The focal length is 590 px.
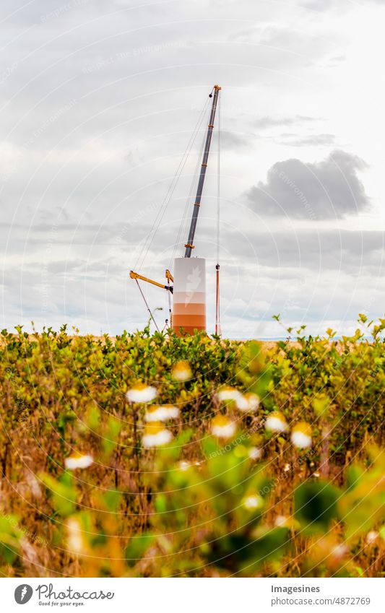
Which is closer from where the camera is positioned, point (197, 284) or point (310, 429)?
point (310, 429)

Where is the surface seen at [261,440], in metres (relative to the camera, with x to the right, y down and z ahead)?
(0.66, 1.28, 5.60)

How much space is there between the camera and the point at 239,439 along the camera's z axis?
202 inches

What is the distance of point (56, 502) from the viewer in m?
4.11

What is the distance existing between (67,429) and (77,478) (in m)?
0.90

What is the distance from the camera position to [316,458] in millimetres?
5254

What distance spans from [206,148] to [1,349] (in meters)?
6.43

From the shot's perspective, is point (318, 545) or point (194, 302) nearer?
point (318, 545)

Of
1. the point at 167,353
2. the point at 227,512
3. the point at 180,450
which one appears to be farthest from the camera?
the point at 167,353

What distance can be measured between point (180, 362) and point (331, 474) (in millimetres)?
2500

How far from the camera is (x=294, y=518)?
156 inches

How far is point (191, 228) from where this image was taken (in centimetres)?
1306

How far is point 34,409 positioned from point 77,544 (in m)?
3.05

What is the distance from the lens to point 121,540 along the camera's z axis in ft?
12.9

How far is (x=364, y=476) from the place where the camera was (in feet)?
12.8

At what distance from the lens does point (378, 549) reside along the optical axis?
4215mm

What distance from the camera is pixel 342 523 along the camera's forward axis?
14.1ft

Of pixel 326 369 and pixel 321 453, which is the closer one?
pixel 321 453

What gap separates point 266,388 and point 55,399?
2.25m

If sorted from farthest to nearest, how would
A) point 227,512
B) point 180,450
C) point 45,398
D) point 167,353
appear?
point 167,353, point 45,398, point 180,450, point 227,512

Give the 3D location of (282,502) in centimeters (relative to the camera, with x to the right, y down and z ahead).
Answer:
(69, 150, 450)

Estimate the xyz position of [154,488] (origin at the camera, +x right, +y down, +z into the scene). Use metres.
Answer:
(-0.28, 1.34, 4.32)

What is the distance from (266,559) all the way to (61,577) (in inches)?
52.3
